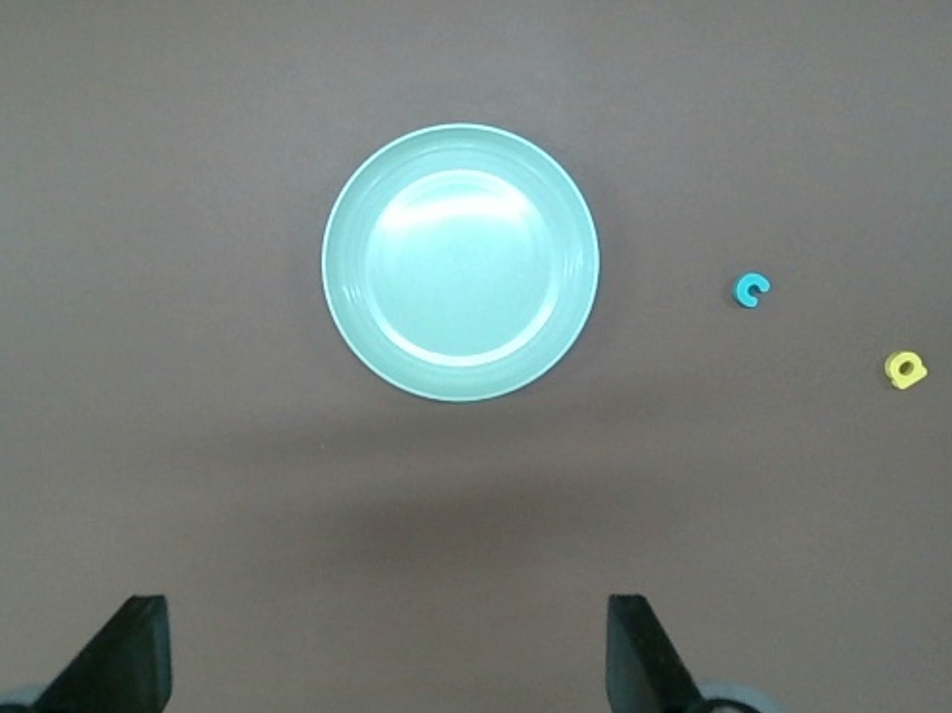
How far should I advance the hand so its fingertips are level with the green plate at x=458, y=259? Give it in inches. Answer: Something like 15.6 inches.
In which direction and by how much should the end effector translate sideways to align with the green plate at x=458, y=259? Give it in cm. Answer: Close to 2.6 centimeters to the right.
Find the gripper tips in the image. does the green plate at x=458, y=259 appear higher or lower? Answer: In the image, the green plate at x=458, y=259 appears higher than the gripper tips.
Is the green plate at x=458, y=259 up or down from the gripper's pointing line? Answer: The gripper should go up.
